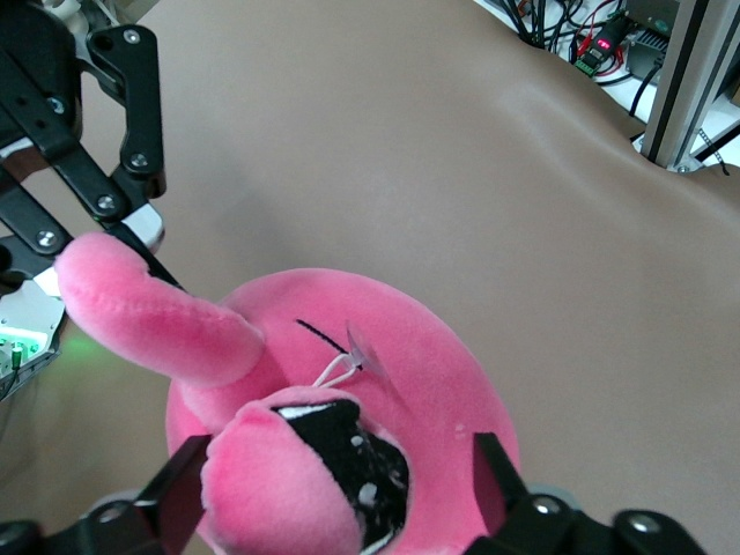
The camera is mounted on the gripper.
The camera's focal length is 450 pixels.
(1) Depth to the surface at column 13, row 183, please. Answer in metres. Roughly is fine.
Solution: Around 0.17m.
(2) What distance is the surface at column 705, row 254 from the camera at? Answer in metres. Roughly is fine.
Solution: 0.50m from the camera.
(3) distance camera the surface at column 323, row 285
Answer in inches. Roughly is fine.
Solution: I'd estimate 8in.
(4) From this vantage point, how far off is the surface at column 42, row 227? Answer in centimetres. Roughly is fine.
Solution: Looks like 17cm.
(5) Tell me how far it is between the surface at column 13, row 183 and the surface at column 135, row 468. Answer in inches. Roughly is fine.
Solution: Somewhere around 26in.
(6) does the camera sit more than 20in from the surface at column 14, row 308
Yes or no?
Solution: Yes
